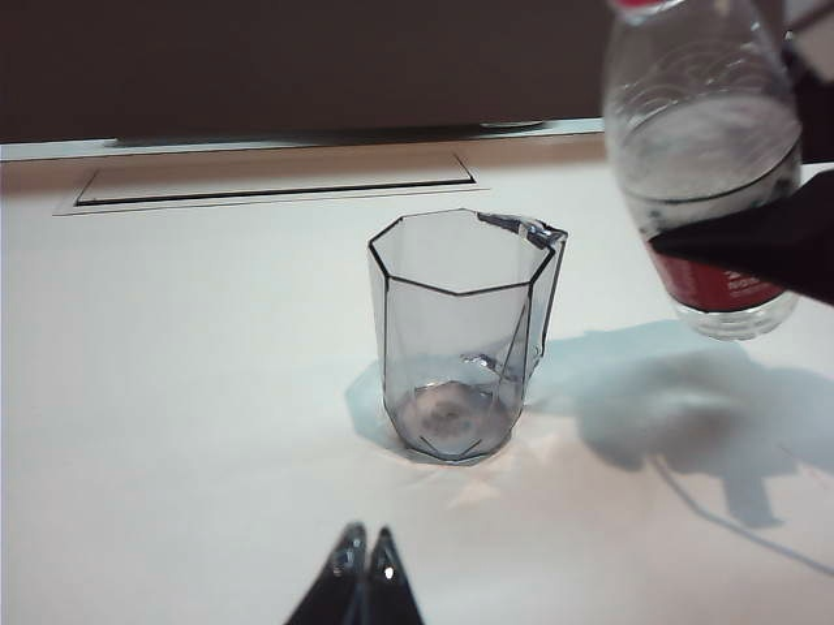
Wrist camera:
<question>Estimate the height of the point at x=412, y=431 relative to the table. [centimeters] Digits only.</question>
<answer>1.6</answer>
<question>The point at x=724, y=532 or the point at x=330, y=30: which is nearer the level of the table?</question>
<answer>point at x=724, y=532</answer>
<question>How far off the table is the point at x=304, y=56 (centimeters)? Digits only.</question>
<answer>10.1</answer>
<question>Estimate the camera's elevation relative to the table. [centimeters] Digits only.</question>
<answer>22.6</answer>
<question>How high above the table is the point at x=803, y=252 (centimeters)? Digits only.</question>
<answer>12.2</answer>
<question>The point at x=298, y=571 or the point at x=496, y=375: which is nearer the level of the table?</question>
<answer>point at x=298, y=571</answer>
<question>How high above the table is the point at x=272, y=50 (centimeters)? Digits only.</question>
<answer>10.8</answer>
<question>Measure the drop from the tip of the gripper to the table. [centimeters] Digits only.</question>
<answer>14.2</answer>
